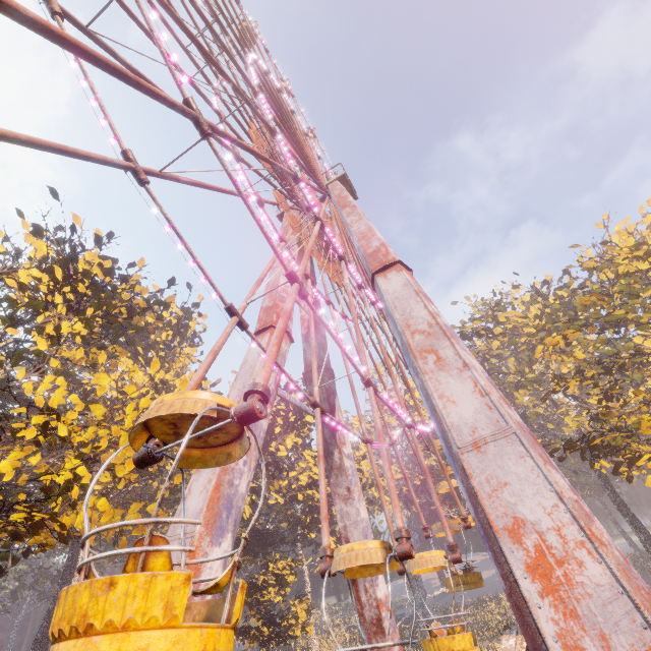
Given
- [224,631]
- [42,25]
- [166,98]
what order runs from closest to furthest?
[224,631] < [42,25] < [166,98]

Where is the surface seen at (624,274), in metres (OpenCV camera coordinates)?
(14.85, -2.55, 16.19)

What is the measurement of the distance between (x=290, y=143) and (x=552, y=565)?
1981cm

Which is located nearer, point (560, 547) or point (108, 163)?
point (560, 547)

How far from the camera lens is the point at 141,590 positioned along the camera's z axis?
9.08 feet

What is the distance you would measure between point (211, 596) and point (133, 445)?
5.02 m

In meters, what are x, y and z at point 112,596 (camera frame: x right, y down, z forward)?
(-1.79, 2.27, 2.73)

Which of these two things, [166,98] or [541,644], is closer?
[541,644]

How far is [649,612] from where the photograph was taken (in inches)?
135

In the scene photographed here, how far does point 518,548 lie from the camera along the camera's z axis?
4324 mm

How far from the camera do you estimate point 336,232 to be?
18.6 metres

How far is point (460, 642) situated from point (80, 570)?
11.1 metres

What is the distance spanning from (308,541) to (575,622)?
48002 mm

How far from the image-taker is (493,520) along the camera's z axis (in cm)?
470

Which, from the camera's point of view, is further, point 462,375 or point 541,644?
point 462,375

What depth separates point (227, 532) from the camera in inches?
316

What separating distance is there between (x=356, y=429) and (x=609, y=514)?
132 ft

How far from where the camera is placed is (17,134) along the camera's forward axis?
17.4ft

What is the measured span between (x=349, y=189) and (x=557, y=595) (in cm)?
2232

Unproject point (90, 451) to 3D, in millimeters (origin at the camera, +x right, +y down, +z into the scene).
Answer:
(-8992, 4797, 12430)

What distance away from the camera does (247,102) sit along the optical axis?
41.4 ft

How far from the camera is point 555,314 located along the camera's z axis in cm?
2986

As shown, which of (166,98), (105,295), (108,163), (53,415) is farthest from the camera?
(105,295)
